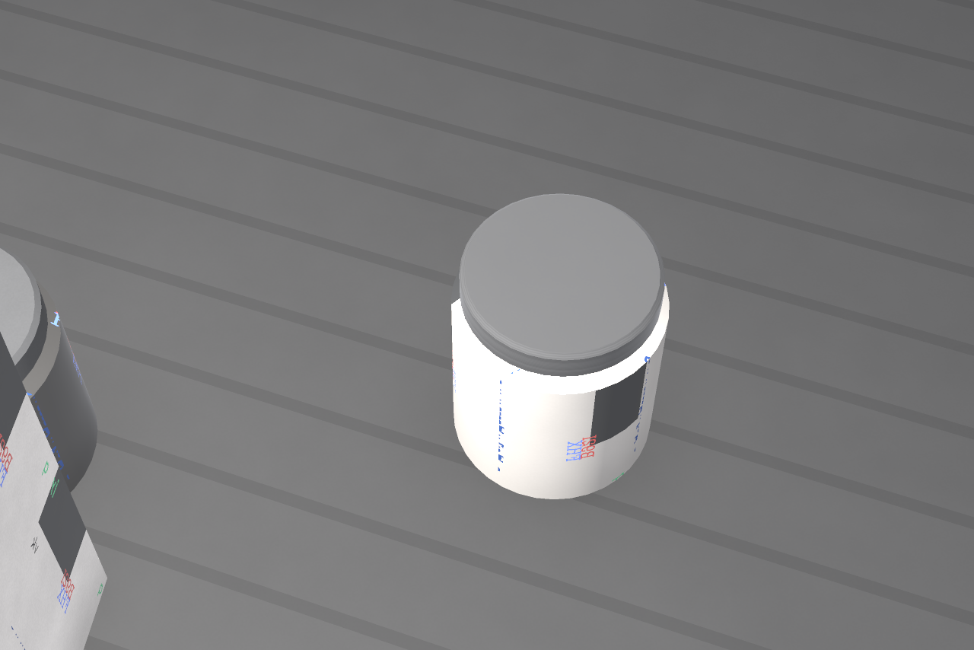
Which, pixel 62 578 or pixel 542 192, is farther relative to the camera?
pixel 542 192

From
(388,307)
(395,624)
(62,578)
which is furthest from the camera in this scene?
(388,307)

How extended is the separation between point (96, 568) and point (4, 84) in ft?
0.928

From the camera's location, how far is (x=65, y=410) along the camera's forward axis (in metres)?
0.634

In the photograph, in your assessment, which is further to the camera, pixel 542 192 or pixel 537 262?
pixel 542 192

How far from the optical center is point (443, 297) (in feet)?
2.387

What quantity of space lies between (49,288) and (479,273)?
232mm

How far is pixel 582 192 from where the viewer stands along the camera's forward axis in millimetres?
762

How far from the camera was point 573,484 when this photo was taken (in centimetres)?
65.5

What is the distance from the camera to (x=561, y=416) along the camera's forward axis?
609 millimetres

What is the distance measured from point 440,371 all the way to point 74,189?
0.200m

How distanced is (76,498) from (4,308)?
10.3 cm

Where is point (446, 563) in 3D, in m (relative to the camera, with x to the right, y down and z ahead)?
(-0.016, 0.096, 0.654)

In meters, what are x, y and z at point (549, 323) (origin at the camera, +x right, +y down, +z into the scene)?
(0.023, 0.000, 0.590)

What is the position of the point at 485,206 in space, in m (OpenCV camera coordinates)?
(-0.001, -0.055, 0.757)

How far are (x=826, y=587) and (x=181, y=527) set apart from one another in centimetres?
26.2

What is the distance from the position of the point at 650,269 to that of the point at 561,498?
4.46 inches

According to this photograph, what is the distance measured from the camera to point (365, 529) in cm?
66.2

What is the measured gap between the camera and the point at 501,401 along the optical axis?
61.3cm

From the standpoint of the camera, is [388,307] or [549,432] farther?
[388,307]

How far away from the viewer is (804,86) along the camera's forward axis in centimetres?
80.0

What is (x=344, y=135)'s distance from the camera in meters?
0.781

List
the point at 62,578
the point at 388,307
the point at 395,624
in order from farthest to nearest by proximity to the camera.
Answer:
the point at 388,307, the point at 395,624, the point at 62,578
